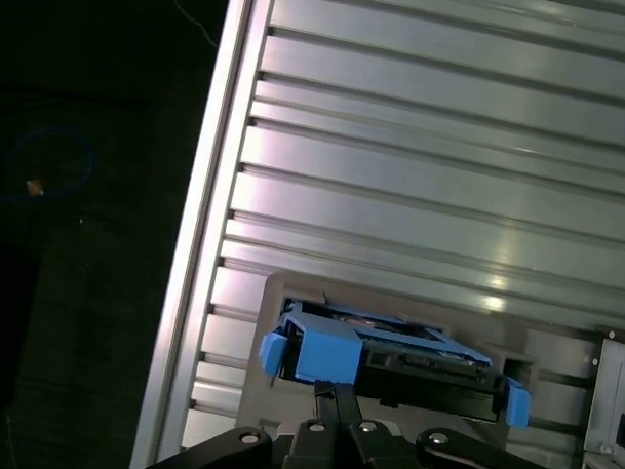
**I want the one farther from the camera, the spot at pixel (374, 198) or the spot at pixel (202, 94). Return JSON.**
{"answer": "spot at pixel (202, 94)"}

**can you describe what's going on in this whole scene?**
a black gripper is reaching in from the bottom, right by a blue and black part sitting in a grey holder. the holder rests on a shiny silver surface with grooves across it. off to the left it's a dark floor with a thin blue cable or loop on it.

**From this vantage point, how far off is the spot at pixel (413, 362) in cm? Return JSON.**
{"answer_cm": 18.0}

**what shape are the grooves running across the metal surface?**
long, straight parallel lines

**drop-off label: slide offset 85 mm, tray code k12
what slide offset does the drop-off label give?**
85 mm

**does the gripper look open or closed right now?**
it looks closed

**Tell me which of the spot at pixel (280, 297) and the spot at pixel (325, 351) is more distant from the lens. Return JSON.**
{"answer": "spot at pixel (280, 297)"}

